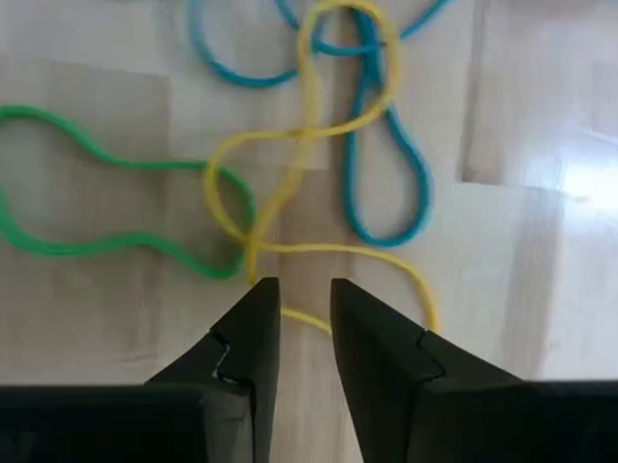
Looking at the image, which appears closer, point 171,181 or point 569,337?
point 171,181

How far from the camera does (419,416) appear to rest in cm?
6.3

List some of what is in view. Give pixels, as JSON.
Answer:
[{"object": "yellow band", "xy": [308, 134]}, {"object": "green band", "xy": [92, 193]}]

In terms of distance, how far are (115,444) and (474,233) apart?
0.126 metres

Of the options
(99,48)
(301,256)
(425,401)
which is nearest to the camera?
(425,401)

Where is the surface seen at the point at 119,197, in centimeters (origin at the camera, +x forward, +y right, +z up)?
(10.2, -4.8, 0.9)

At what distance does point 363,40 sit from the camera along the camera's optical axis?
4.63 inches

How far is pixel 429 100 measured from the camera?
0.127 metres

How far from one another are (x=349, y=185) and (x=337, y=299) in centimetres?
3.5

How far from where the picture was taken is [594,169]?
151mm

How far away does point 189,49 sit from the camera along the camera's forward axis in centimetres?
10.3

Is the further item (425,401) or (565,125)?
(565,125)

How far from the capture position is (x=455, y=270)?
5.39 inches

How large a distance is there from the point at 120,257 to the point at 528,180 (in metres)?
0.128

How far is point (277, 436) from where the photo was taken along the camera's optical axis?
124 millimetres

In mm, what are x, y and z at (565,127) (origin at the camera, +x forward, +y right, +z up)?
(145, 84, 34)

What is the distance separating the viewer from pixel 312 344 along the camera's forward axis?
0.124 m
